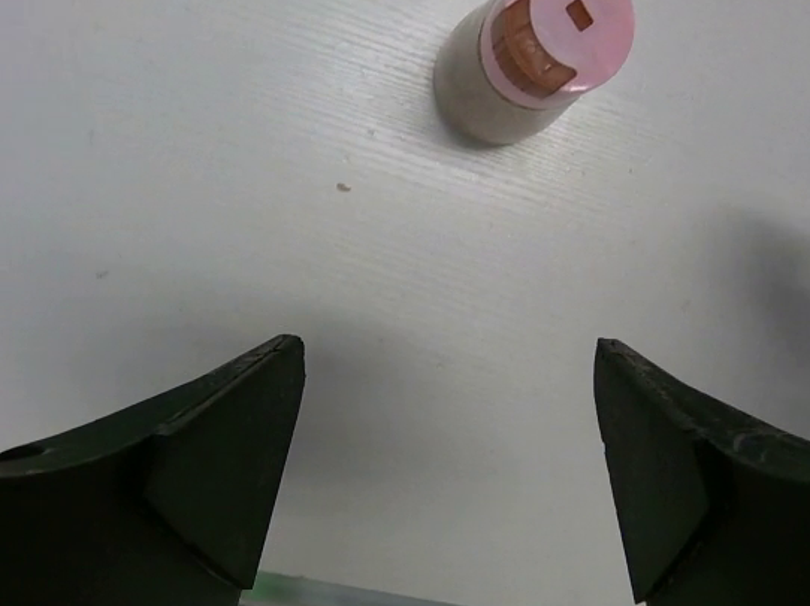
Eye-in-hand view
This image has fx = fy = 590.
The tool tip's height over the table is 0.158 m.
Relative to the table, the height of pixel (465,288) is 0.000 m.
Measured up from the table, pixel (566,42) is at 0.108 m.
